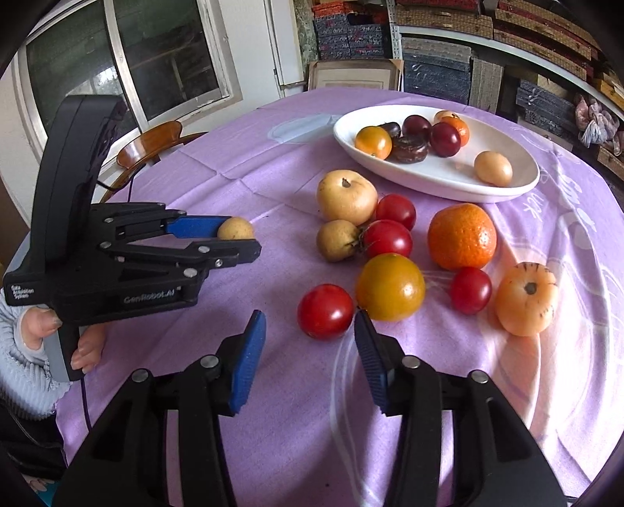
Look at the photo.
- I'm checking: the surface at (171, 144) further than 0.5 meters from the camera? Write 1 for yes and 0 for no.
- 1
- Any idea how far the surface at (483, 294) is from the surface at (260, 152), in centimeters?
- about 32 centimeters
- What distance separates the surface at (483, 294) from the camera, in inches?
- about 4 inches
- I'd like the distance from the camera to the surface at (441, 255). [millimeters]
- about 130 millimeters
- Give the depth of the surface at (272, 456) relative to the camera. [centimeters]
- about 9 centimeters
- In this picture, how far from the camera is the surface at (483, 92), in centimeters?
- about 77 centimeters
